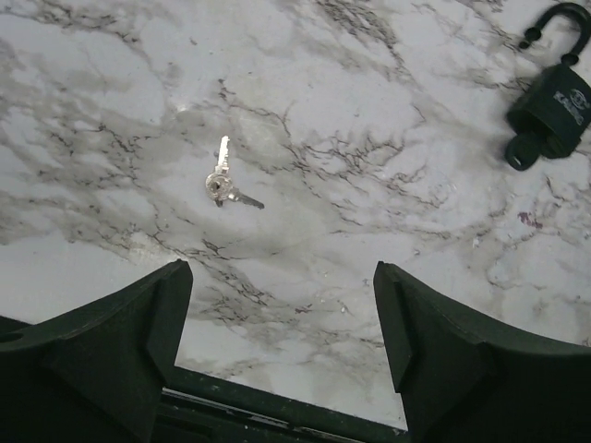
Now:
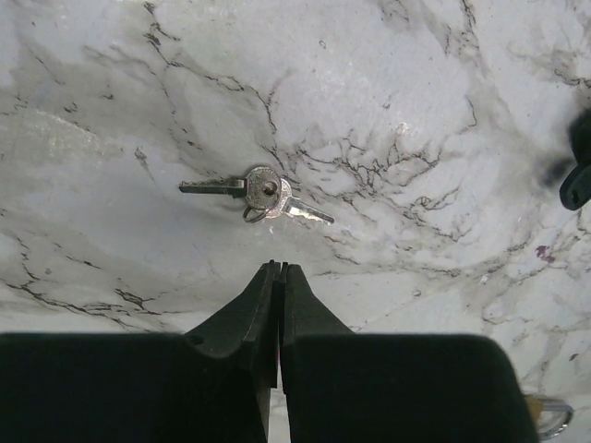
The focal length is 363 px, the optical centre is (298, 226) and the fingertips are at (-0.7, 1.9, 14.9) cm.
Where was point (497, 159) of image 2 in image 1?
[450, 143]
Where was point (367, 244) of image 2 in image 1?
[364, 209]
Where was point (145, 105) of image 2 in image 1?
[219, 127]
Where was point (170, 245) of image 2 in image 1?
[233, 210]
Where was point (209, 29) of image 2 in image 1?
[249, 86]
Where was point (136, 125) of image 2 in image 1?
[214, 138]
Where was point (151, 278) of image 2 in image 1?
[222, 232]
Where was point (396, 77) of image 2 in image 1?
[359, 97]
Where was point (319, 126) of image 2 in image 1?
[316, 131]
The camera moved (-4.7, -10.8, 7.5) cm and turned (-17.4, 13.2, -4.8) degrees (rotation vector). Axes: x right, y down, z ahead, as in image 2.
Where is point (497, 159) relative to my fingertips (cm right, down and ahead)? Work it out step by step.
In image 1: (450, 143)
Lens distortion: small
With the camera's turn undone = (450, 143) rotated by (17.4, -13.2, 4.8) degrees = (381, 36)
Disparity in y = 36 - 159 = -123 px
Pixels from centre = 36 - 226 = -190 px
Depth = (focal length · move down - pixels from centre · move ahead) / disparity = (363 · (-10.8) - (-190) · 7.5) / (-123) = (-3920.4 - (-1425)) / (-123) = -2495.4 / (-123) = 20.3 cm
Right of the camera = (x - centre x) · depth / focal length = (497 - 298) · 20.3 / 363 = 11.1 cm
Down from the camera = (y - centre y) · depth / focal length = (159 - 226) · 20.3 / 363 = -3.7 cm
Offset = (right, down, depth) - fingertips = (11.1, -3.7, 20.3) - (-0.7, 1.9, 14.9) = (11.8, -5.6, 5.4) cm
Is that point where the fingertips would close? no
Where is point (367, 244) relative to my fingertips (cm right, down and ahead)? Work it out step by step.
In image 1: (364, 209)
Lens distortion: small
With the camera's turn undone = (364, 209) rotated by (17.4, -13.2, 4.8) degrees = (287, 97)
Disparity in y = 97 - 244 = -147 px
Pixels from centre = 97 - 226 = -129 px
Depth = (focal length · move down - pixels from centre · move ahead) / disparity = (363 · (-10.8) - (-129) · 7.5) / (-147) = (-3920.4 - (-967.5)) / (-147) = -2952.9 / (-147) = 20.1 cm
Right of the camera = (x - centre x) · depth / focal length = (367 - 298) · 20.1 / 363 = 3.8 cm
Down from the camera = (y - centre y) · depth / focal length = (244 - 226) · 20.1 / 363 = 1.0 cm
Offset = (right, down, depth) - fingertips = (3.8, 1.0, 20.1) - (-0.7, 1.9, 14.9) = (4.5, -0.9, 5.2) cm
Is that point where the fingertips would close? no
